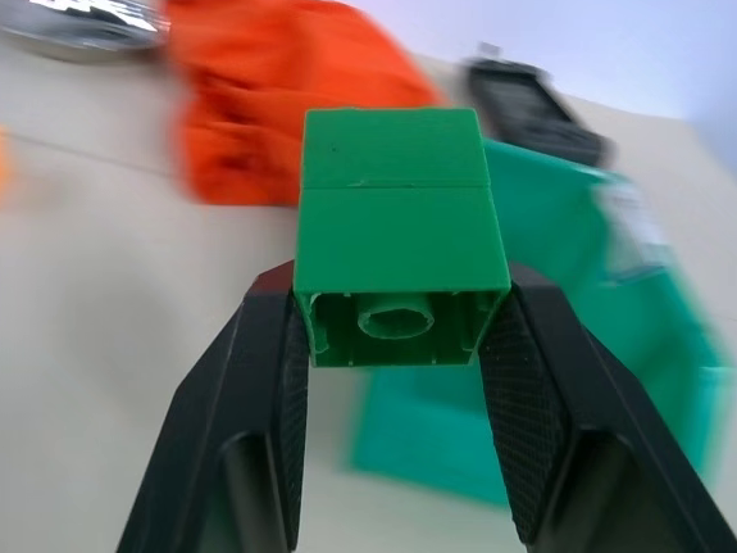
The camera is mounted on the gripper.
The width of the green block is 3.3 cm.
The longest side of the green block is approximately 4.9 cm.
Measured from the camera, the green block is 8.2 cm away.
